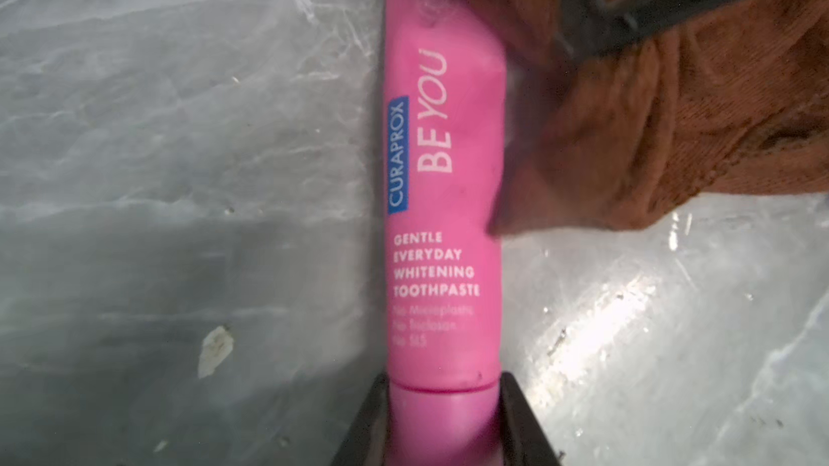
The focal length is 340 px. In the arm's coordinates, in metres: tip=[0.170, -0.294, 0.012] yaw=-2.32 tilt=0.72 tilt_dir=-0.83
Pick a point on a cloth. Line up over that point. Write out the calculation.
Cloth: pixel (715, 114)
Going straight down, the gripper lands at: (454, 388)
Error right in the image ≈ 0.086 m
Error up in the image ≈ 0.077 m
Image right, in the arm's axes = (cos(yaw), sin(yaw)) = (cos(-2.32), sin(-2.32)) = (-0.681, -0.732)
Image up, in the arm's axes = (-sin(yaw), cos(yaw)) = (0.732, -0.681)
Move = error right × image right + error up × image up = 0.086 × (-0.681, -0.732) + 0.077 × (0.732, -0.681) = (-0.002, -0.115) m
Target = tip + move = (0.170, -0.294) + (-0.002, -0.115) = (0.168, -0.409) m
Distance to move = √((-0.002)² + (-0.115)²) = 0.115 m
Lined up to begin with (within 0.02 m)? 0.115 ≥ 0.02, so no
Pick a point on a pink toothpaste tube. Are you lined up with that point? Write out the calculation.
Pink toothpaste tube: pixel (443, 187)
Going straight down, the gripper lands at: (454, 388)
Error right in the image ≈ -0.004 m
Error up in the image ≈ 0.050 m
Image right, in the arm's axes = (cos(yaw), sin(yaw)) = (cos(-2.32), sin(-2.32)) = (-0.681, -0.732)
Image up, in the arm's axes = (-sin(yaw), cos(yaw)) = (0.732, -0.681)
Move = error right × image right + error up × image up = -0.004 × (-0.681, -0.732) + 0.050 × (0.732, -0.681) = (0.039, -0.031) m
Target = tip + move = (0.170, -0.294) + (0.039, -0.031) = (0.209, -0.325) m
Distance to move = √(0.039² + (-0.031)²) = 0.050 m
Lined up (within 0.02 m)? 0.050 ≥ 0.02, so no
